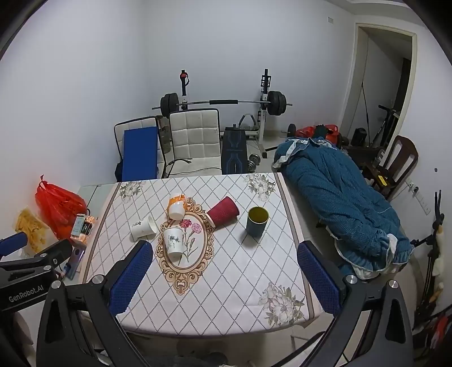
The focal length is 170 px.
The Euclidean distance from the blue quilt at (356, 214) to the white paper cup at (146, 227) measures 137.1 cm.
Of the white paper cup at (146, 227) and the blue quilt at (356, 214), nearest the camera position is the white paper cup.
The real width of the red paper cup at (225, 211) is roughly 8.0 cm.
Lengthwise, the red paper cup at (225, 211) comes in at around 11.8 cm.
